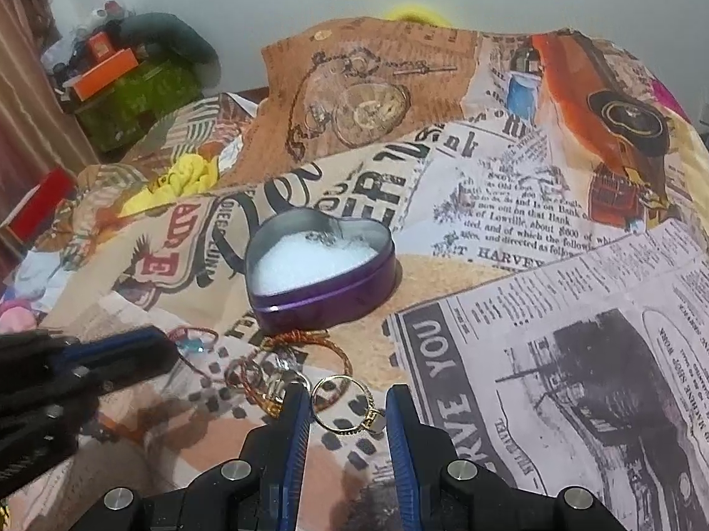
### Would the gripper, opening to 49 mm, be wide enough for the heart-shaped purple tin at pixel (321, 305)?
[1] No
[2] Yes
1

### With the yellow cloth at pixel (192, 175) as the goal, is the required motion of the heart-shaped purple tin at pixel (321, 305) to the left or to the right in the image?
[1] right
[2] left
2

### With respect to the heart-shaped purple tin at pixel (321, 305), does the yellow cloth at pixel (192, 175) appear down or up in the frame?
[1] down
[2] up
2

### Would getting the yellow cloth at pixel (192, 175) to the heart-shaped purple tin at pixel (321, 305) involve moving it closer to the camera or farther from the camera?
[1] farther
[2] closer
2

